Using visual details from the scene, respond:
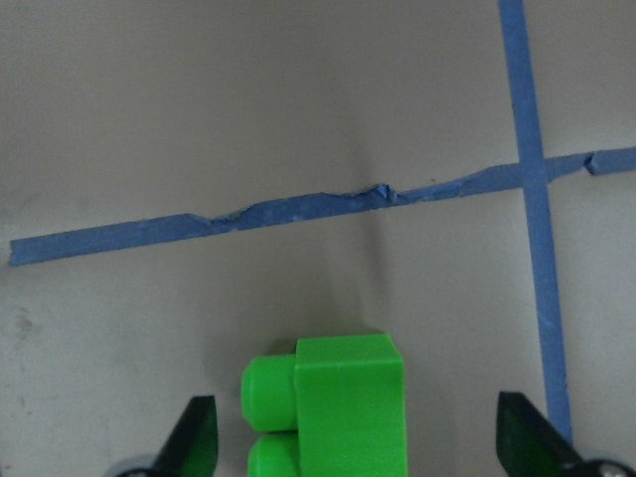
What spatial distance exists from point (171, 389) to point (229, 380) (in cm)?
2.4

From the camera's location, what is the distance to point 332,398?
0.156m

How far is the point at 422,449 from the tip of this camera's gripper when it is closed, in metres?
0.056

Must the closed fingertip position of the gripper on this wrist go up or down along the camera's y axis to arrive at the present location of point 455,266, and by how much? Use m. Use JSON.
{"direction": "up", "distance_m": 0.046}

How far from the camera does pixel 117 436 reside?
0.189 meters

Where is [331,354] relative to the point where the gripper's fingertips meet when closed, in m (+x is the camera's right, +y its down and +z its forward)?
(-0.008, -0.016, 0.006)

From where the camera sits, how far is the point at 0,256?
18.1cm

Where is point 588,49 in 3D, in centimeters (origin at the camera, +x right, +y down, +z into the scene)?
(10.8, -7.6, 18.5)

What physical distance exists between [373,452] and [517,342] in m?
0.079

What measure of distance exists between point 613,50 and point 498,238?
0.089 meters

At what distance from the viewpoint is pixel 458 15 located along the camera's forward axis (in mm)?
181

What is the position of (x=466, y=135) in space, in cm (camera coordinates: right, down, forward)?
(5.9, -4.1, 18.5)

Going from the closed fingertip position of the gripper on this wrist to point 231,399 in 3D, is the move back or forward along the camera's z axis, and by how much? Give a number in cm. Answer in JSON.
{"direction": "forward", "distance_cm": 3.0}

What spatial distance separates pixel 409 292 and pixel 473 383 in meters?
0.047

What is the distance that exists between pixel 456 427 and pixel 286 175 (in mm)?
127

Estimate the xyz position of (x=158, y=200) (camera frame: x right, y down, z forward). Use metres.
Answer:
(-0.064, -0.015, 0.182)

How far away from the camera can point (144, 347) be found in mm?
187

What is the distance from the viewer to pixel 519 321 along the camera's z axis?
192 millimetres

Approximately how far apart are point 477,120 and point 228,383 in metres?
0.146

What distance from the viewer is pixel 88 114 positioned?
0.585 ft

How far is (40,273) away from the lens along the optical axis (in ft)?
0.599

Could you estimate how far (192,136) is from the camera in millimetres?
181
